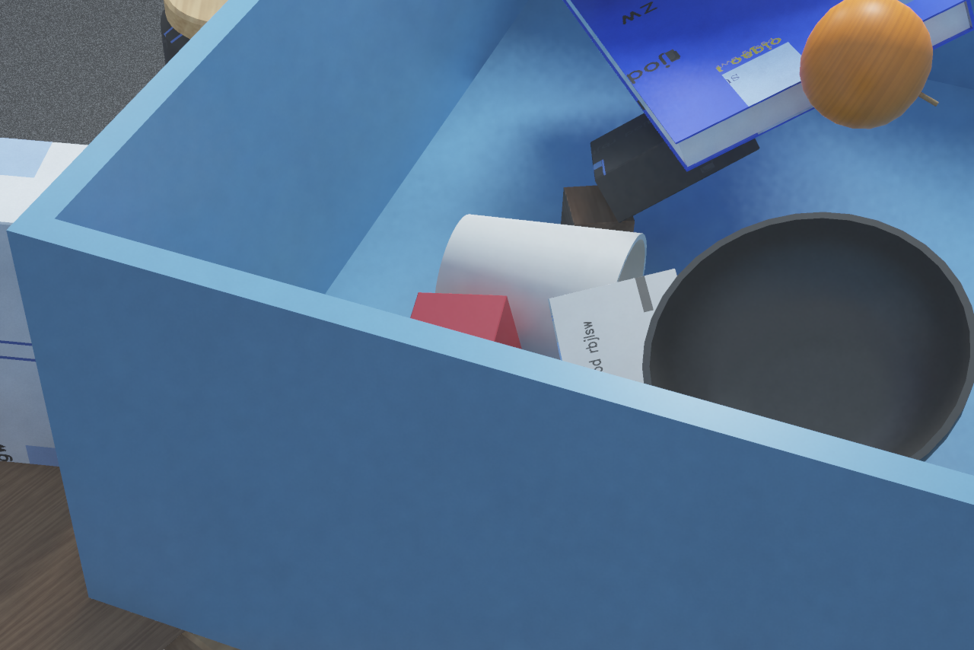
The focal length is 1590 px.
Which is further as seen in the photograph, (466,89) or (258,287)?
(466,89)

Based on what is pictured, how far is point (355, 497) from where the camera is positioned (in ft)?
2.03

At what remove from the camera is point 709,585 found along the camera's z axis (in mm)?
577

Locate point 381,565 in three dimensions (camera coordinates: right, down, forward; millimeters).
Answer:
(-42, 97, 641)

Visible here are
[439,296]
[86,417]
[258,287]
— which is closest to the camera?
[258,287]

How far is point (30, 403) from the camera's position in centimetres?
77.0

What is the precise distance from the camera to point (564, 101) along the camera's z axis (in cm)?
104.5

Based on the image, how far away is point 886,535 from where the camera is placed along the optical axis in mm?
529

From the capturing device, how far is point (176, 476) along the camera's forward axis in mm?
654

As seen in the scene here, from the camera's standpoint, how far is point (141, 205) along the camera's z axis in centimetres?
66.1

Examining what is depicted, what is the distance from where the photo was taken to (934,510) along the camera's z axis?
514mm

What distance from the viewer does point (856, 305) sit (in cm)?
64.9

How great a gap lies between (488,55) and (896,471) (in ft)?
2.04

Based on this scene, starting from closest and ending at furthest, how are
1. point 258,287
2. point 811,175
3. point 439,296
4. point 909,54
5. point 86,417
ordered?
point 258,287, point 86,417, point 909,54, point 439,296, point 811,175

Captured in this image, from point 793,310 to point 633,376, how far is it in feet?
0.27

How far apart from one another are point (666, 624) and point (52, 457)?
348 millimetres

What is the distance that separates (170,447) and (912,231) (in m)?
0.51

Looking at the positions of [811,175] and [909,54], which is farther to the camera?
[811,175]

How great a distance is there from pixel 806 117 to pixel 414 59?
0.27 meters

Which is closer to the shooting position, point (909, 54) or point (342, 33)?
point (909, 54)

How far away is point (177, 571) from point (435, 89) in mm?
400

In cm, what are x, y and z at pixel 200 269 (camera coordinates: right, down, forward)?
(-10.4, -2.0, 57.9)

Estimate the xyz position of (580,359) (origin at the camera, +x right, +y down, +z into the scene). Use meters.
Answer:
(0.042, 0.016, 0.719)
